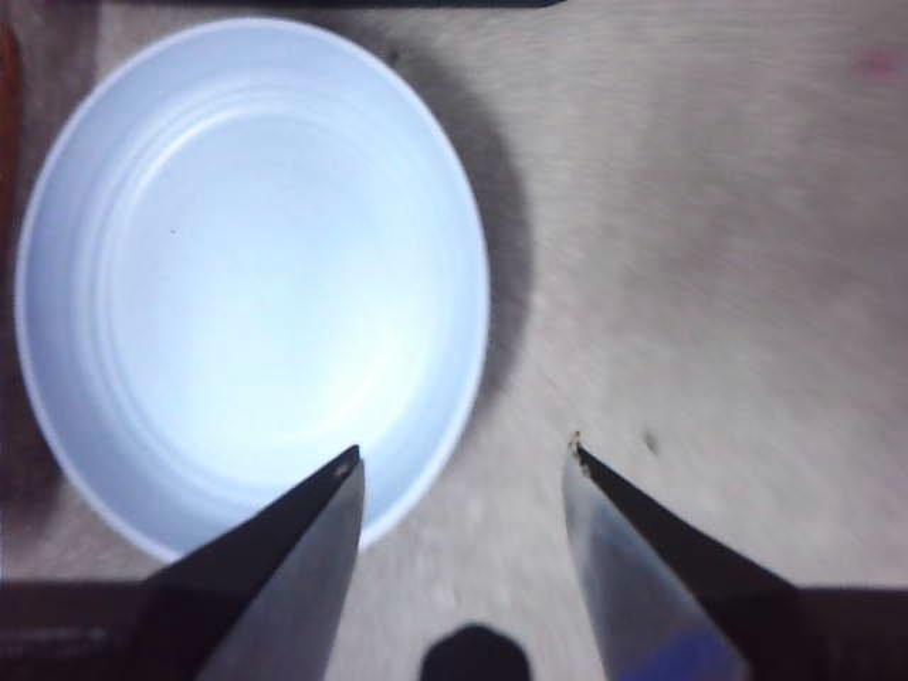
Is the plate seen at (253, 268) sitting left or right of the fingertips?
left

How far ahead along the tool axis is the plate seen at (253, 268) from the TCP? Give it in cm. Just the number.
15.1

